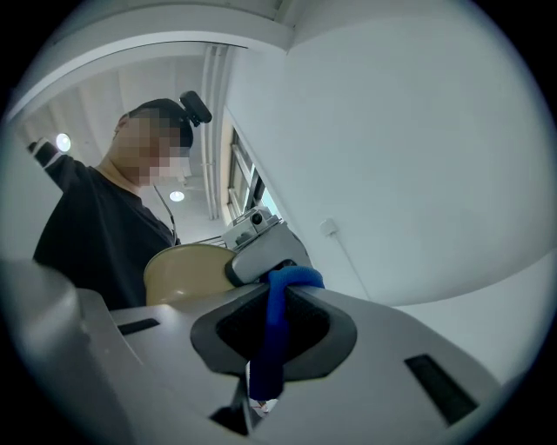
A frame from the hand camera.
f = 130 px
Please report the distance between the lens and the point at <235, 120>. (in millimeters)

1807 mm

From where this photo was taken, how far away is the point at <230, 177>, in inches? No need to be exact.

159 in

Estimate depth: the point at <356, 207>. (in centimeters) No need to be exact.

58 cm

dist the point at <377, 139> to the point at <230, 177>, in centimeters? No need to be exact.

427 cm

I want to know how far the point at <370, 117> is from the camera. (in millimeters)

404 mm

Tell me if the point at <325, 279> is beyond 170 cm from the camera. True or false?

False

